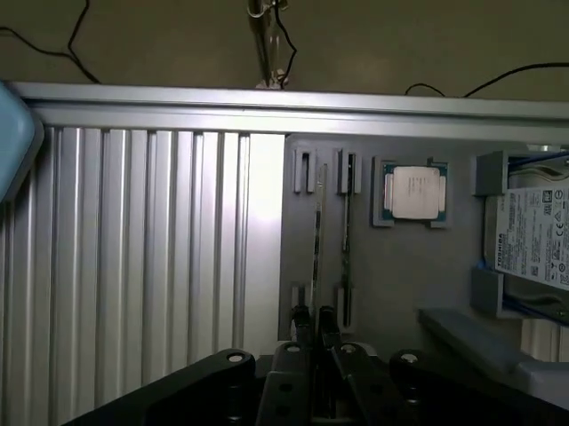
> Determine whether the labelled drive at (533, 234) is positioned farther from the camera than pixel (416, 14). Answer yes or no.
no
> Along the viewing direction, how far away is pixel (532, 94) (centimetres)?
116.1 centimetres
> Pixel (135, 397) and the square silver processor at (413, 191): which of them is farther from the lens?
the square silver processor at (413, 191)
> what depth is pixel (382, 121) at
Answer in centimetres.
29.8 centimetres
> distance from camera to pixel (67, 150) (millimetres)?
295 millimetres
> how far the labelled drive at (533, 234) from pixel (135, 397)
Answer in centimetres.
24.9 centimetres
